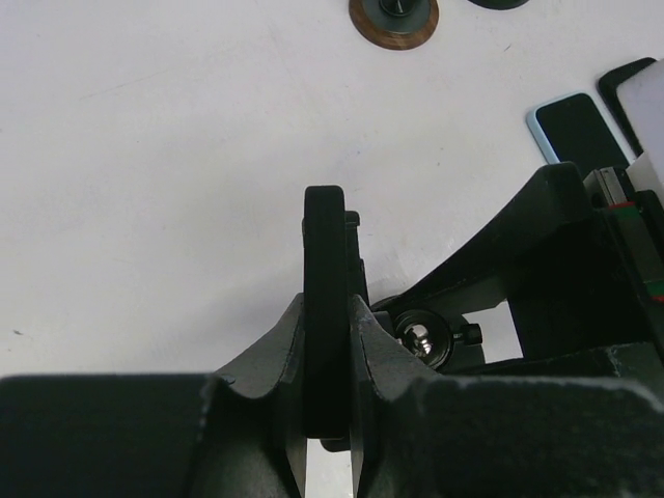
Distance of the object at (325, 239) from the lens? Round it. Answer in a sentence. The object at (325, 239) is at a depth of 0.12m.
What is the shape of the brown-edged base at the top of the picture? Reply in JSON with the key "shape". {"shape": "round"}
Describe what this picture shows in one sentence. A black mechanical gripper reaches over a white surface, with a round brown-edged base at the top and a dark-faced, light-blue-edged rectangular object at the upper right.
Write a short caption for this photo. Black gripper over a white tabletop
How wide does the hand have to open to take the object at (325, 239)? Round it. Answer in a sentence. A gripper closing on the object at (325, 239) needs an opening of about 0.01m.
